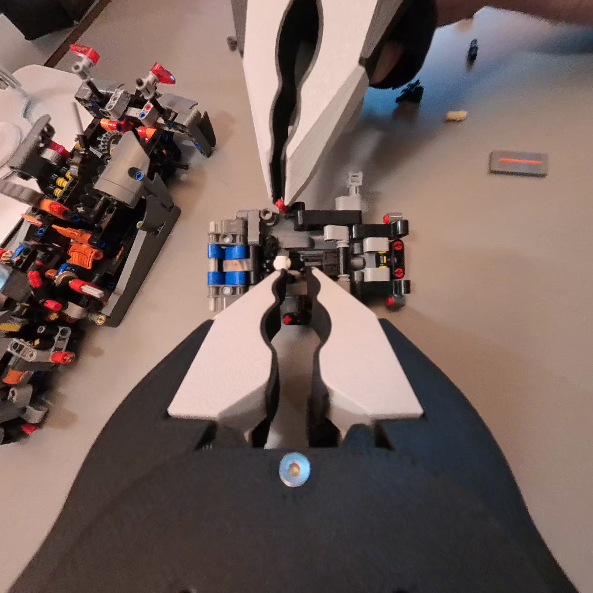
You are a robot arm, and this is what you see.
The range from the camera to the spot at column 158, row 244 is 0.190 m.
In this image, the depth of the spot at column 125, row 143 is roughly 0.163 m.
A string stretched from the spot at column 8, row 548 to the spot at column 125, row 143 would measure 0.260 m.
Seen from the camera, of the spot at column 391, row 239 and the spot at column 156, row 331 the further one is the spot at column 156, row 331.
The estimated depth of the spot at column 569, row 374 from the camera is 0.131 m.
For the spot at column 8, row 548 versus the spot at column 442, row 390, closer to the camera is the spot at column 442, row 390.
